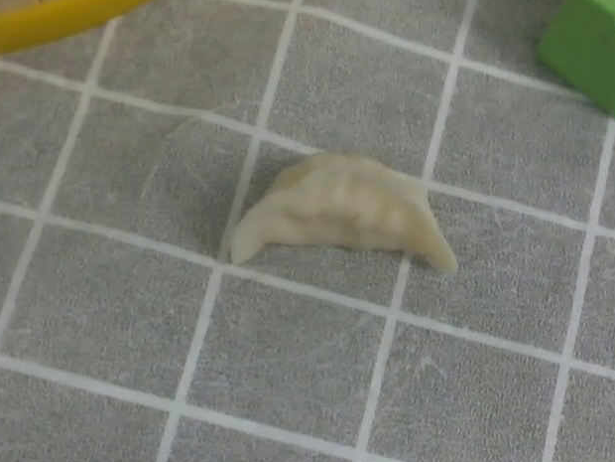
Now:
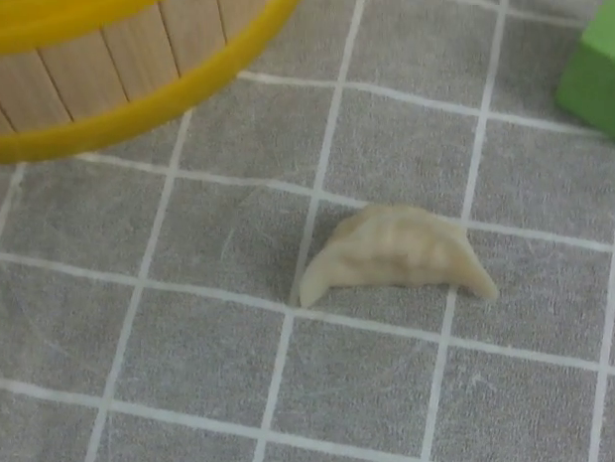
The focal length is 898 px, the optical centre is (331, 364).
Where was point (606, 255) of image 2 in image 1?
[579, 234]
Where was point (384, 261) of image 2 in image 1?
[331, 220]
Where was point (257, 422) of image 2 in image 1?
[170, 393]
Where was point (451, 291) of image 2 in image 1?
[405, 260]
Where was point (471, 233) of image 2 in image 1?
[432, 196]
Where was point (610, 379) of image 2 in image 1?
[572, 373]
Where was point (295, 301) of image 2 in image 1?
[224, 256]
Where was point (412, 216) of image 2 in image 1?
[368, 168]
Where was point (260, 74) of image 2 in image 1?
out of view
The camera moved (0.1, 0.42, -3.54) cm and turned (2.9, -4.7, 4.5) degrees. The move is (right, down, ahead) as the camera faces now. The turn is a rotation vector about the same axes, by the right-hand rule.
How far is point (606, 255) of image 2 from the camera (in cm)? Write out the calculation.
In image 1: (579, 234)
Lens distortion: small
Without the rotation = (579, 234) rotated by (-2.9, 4.7, -4.5) degrees = (649, 255)
Parallax in x = 649 - 606 = 43 px
Pixels from centre = 649 - 331 = 318 px
Depth = (focal length * move right - pixels from centre * move ahead) / parallax = (898 * 0.1 - 318 * (-3.54)) / 43 = (89.8 - (-1125.72)) / 43 = 1215.52 / 43 = 28.3 cm
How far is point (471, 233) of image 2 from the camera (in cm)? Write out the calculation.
In image 1: (432, 196)
Lens distortion: small
Without the rotation = (432, 196) rotated by (-2.9, 4.7, -4.5) degrees = (494, 231)
Parallax in x = 494 - 471 = 23 px
Pixels from centre = 494 - 331 = 163 px
Depth = (focal length * move right - pixels from centre * move ahead) / parallax = (898 * 0.1 - 163 * (-3.54)) / 23 = (89.8 - (-577.02)) / 23 = 666.82 / 23 = 29.0 cm
